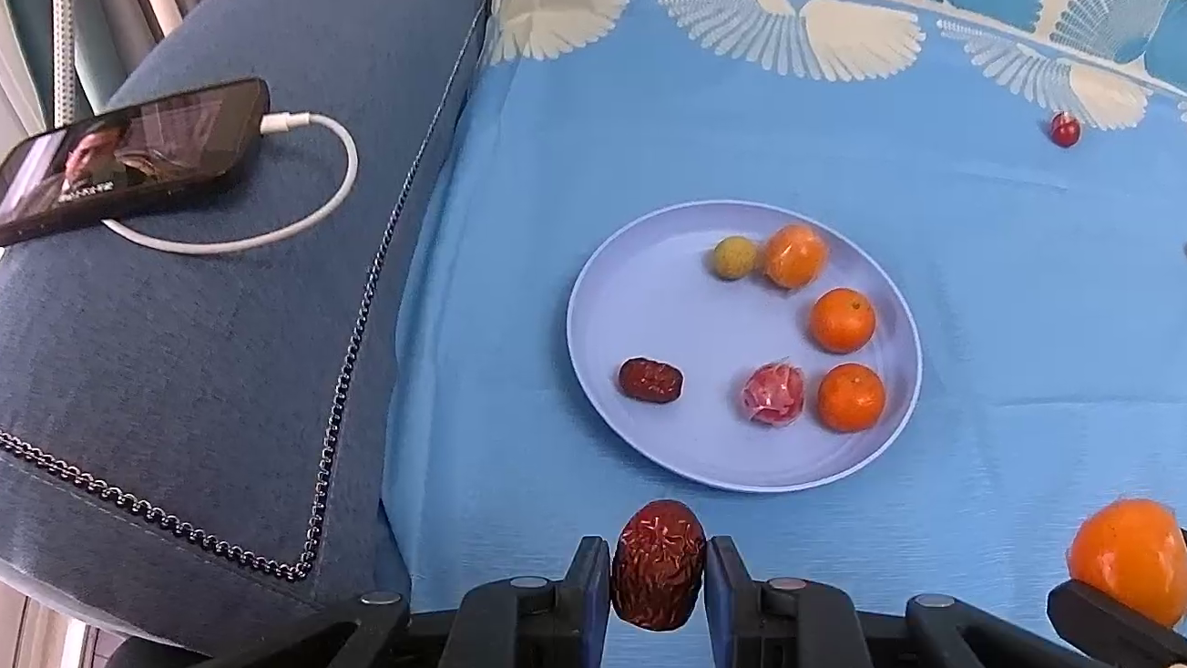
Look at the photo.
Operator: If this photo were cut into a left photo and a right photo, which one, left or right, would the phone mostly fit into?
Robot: left
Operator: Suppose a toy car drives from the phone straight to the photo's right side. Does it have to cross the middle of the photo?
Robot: yes
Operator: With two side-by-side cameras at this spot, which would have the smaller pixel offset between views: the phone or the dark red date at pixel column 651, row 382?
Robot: the dark red date
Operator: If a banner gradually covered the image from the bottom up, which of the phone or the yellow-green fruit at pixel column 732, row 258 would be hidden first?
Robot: the yellow-green fruit
